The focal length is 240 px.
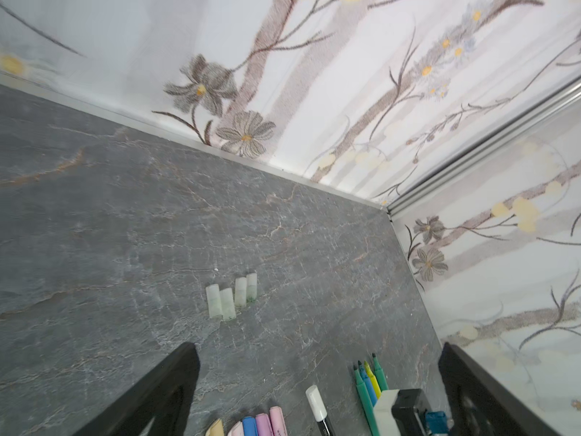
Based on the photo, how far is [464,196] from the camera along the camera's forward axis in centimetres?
68.0

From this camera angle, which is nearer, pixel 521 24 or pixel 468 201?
pixel 521 24

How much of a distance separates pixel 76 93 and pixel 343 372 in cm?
53.5

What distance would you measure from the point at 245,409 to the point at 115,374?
13.7cm

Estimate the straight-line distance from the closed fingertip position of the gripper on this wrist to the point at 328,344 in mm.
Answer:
341

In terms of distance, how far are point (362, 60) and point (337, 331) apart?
1.449 feet

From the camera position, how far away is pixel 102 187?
316 mm

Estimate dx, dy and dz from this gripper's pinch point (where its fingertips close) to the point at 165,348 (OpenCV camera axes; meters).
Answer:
(-0.140, 0.077, 0.180)

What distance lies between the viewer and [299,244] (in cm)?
46.6

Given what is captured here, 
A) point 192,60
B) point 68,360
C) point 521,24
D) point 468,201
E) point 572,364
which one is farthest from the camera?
point 468,201

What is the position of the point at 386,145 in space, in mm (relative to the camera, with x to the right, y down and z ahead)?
(250, -173, 596)

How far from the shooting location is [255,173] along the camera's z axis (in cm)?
48.6

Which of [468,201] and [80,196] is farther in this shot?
[468,201]

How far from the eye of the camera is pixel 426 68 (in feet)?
1.430

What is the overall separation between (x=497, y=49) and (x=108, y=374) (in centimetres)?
74.1

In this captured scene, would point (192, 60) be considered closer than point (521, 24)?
Yes

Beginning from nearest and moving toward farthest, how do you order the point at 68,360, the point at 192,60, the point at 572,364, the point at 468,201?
the point at 68,360, the point at 192,60, the point at 572,364, the point at 468,201

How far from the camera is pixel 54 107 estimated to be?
32.7 centimetres

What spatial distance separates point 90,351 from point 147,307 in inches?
2.02

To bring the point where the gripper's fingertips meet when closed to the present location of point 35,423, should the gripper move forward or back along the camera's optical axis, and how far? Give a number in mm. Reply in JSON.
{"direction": "forward", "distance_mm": 116}

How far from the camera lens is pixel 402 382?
0.458 meters

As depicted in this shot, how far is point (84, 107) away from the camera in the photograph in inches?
13.78

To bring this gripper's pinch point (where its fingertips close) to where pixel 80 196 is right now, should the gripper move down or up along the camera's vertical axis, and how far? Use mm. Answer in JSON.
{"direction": "up", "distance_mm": 72}

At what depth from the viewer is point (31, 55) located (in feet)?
1.066

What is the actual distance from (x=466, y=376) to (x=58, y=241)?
0.343 m

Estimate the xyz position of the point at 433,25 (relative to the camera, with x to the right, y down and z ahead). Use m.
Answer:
(0.238, -0.299, 0.375)

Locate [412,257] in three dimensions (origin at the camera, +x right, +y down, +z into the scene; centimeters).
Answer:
(41.9, 12.4, 78.4)
